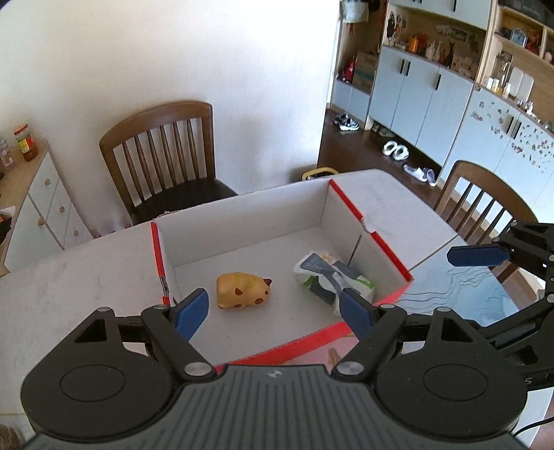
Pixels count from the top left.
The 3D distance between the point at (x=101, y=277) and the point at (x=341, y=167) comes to 75.7 in.
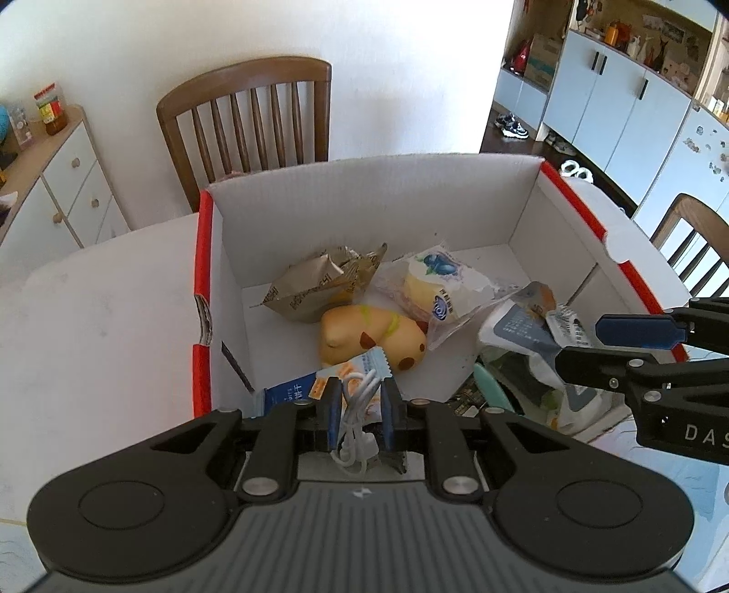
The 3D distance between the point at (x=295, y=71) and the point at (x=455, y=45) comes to 19.8 in.
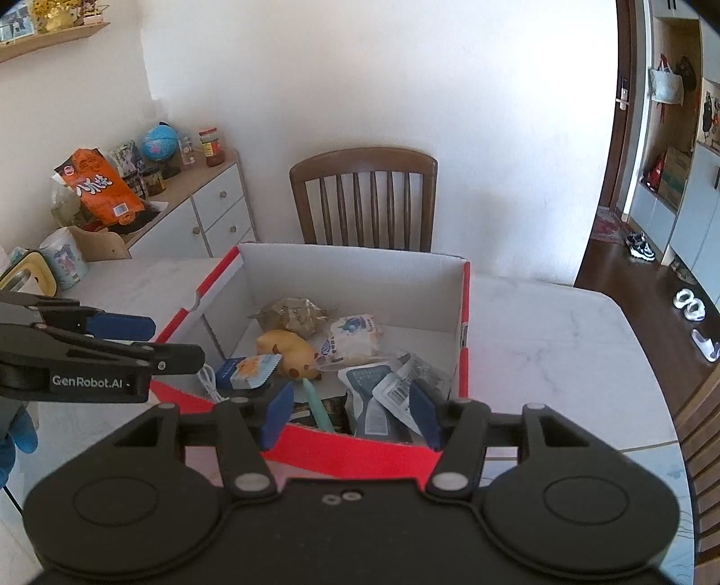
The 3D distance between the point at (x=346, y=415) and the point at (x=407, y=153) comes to 33.1 in.
